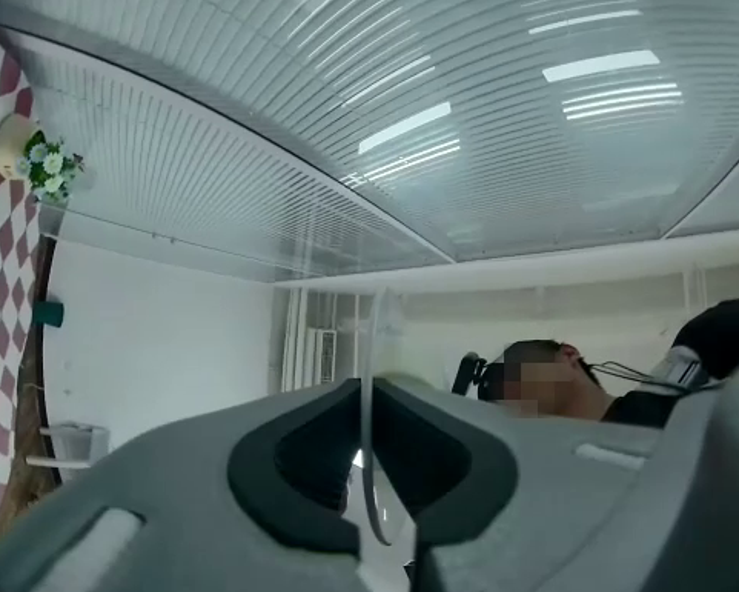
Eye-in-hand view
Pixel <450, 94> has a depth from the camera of 299 mm.
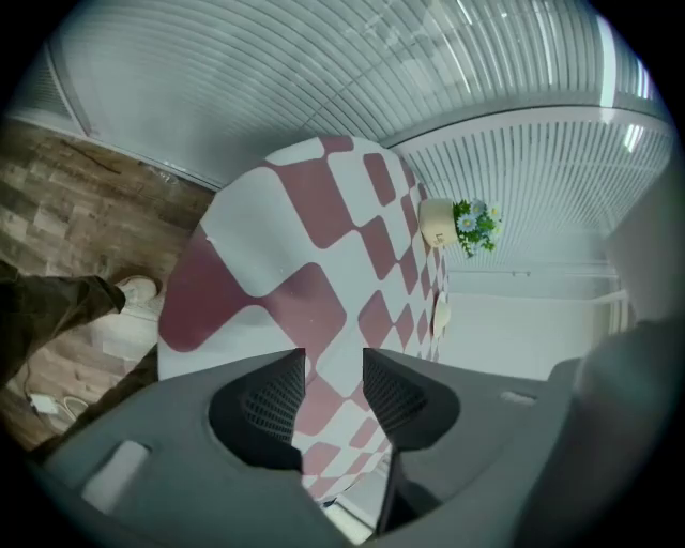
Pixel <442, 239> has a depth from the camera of 340 mm.
